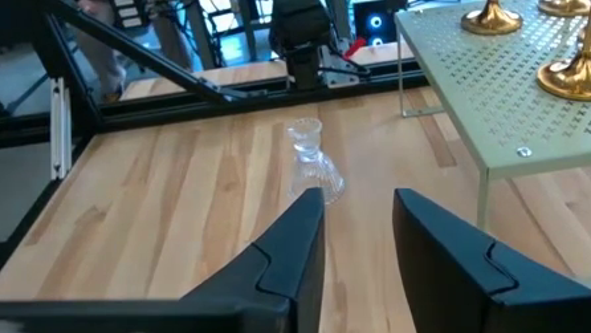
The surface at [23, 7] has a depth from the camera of 23.5 in.
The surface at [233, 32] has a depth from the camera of 99.7 in.
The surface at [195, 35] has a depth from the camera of 71.2 in.
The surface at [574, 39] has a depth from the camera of 15.9 in.
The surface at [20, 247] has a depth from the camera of 21.3 in.
